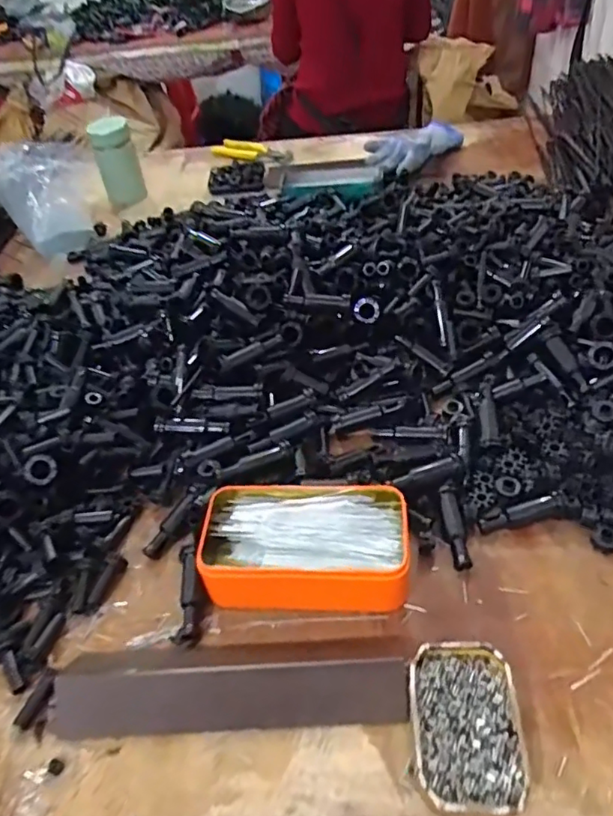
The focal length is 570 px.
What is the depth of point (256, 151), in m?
1.04
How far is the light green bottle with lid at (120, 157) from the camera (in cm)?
94.1
